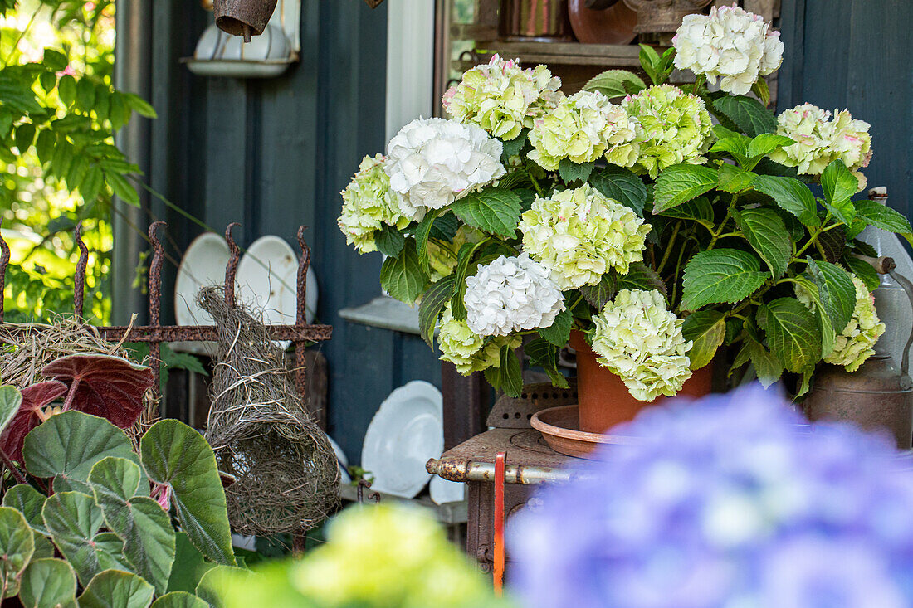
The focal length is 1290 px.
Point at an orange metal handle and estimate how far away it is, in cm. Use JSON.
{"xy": [500, 523], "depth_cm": 178.0}
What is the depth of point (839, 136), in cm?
179.5
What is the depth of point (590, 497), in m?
0.888
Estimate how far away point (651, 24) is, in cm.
215.7
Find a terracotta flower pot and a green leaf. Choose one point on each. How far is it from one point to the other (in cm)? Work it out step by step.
Terracotta flower pot: at (614, 393), depth ≈ 182.1 cm
Green leaf: at (190, 483), depth ≈ 145.8 cm
Difference in the image plane ≈ 52.9 cm
Depth difference = 182.1 - 145.8 = 36.3 cm
Distance = sqrt(difference in the image plane^2 + depth difference^2) = sqrt(52.9^2 + 36.3^2) = 64.2 cm
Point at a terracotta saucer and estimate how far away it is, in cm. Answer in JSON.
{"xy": [572, 434], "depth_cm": 181.1}
